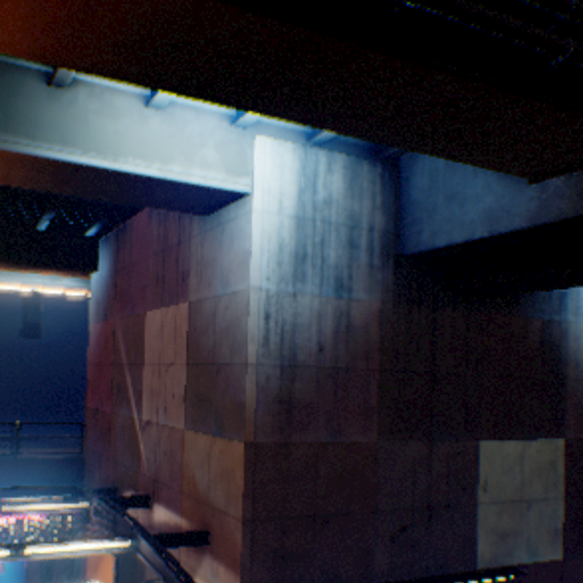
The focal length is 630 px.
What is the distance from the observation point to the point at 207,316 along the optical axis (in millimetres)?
13959

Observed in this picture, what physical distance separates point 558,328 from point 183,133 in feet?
35.6

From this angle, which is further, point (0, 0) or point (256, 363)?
point (256, 363)

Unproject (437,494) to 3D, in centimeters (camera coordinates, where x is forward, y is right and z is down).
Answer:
(1449, 321, 464)

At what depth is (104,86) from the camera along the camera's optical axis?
11.3 m

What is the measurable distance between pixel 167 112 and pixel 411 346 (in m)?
7.18

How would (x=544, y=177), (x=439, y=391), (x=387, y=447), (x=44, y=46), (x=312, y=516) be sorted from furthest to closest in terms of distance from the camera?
(x=439, y=391), (x=387, y=447), (x=312, y=516), (x=544, y=177), (x=44, y=46)

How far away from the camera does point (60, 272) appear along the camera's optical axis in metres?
22.4

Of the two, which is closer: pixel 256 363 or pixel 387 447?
pixel 256 363

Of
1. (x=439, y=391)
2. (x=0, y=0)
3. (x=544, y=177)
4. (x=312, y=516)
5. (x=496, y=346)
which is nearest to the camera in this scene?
(x=0, y=0)

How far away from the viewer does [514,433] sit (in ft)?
52.5

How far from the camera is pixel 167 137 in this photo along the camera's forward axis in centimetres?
1186

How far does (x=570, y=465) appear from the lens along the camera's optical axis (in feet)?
55.7

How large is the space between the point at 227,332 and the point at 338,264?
8.92 ft

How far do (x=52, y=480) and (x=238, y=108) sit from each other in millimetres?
17086

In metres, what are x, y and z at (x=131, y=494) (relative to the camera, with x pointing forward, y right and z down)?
(15.81, -4.22, 5.36)

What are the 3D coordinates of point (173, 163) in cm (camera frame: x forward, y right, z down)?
(1186, -225, -232)

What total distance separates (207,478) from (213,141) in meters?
6.92

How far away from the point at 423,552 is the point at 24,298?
59.6m

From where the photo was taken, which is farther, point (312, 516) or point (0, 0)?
point (312, 516)

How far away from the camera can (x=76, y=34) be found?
6.85 m

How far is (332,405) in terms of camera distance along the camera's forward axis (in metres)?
13.2

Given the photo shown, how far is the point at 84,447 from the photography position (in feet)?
71.8
